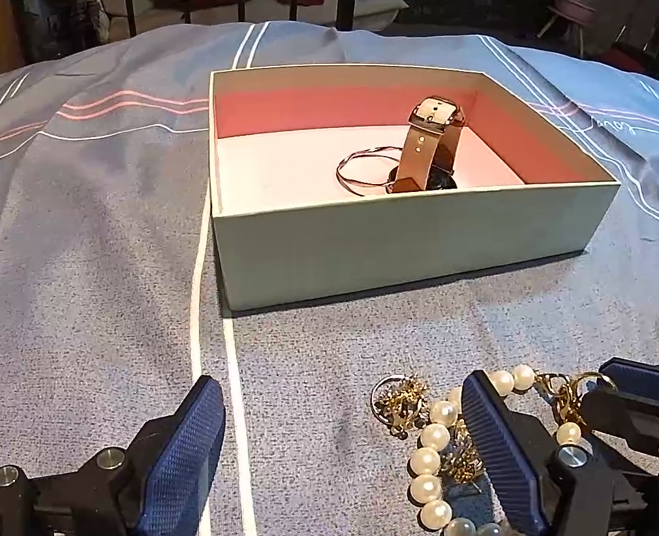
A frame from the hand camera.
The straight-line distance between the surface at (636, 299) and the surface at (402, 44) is 37.0 centimetres.
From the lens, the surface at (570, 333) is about 15.7 centimetres away.
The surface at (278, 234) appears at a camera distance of 13.4 centimetres.
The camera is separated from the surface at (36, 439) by 10.6 centimetres.
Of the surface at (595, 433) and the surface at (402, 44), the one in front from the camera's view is the surface at (595, 433).
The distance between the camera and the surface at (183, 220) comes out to 18.8 centimetres.
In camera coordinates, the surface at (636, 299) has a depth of 16.8 centimetres.
